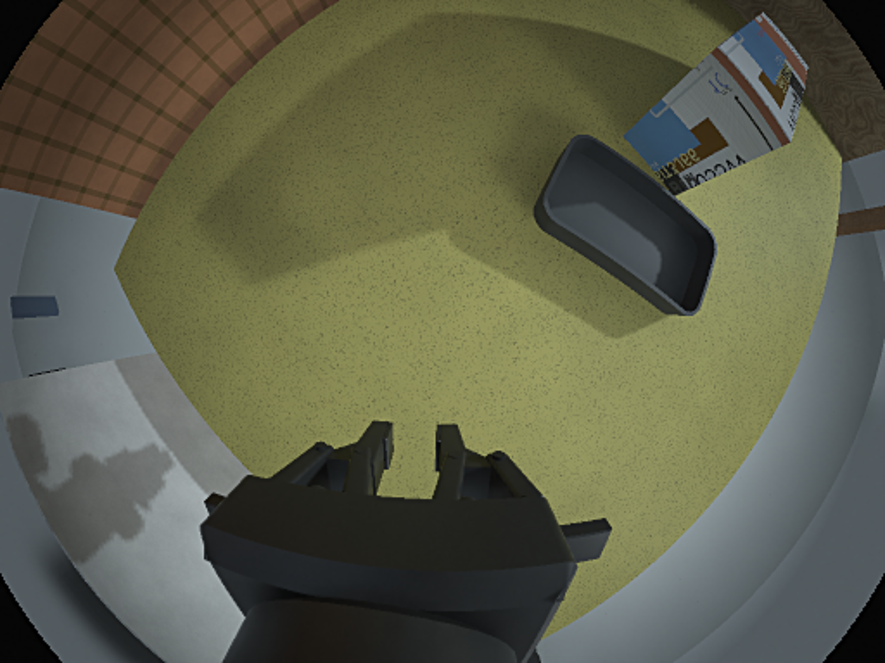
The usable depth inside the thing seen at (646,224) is 2 centimetres.
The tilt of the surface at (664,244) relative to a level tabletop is 0 degrees.
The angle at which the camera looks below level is 86 degrees.
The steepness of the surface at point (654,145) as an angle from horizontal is 90 degrees.
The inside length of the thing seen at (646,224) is 13 centimetres.
